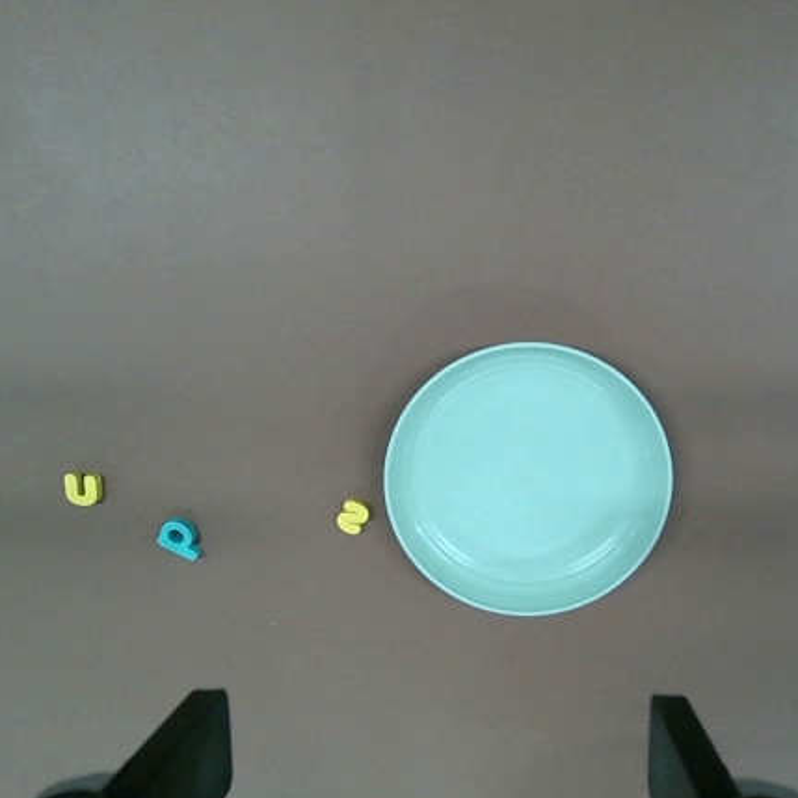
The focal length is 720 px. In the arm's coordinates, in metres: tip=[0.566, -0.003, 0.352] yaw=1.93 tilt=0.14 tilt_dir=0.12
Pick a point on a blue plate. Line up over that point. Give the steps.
Blue plate: at (529, 456)
Where the gripper would land: (489, 410)
Gap right in the image ~ 0.027 m
Gap up in the image ~ -0.035 m
Image right, in the arm's axes = (cos(yaw), sin(yaw)) = (cos(1.93), sin(1.93)) = (-0.352, 0.936)
Image up, in the arm's axes = (-sin(yaw), cos(yaw)) = (-0.936, -0.352)
Move = gap right * image right + gap up * image up = 0.027 * (-0.352, 0.936) + (-0.035) * (-0.936, -0.352) = (0.023, 0.038) m
Target = tip + move = (0.566, -0.003) + (0.023, 0.038) = (0.589, 0.035) m
Distance to move = sqrt(0.023**2 + 0.038**2) = 0.044 m
Already lined up (within 0.02 m)? 0.044 >= 0.02, so no
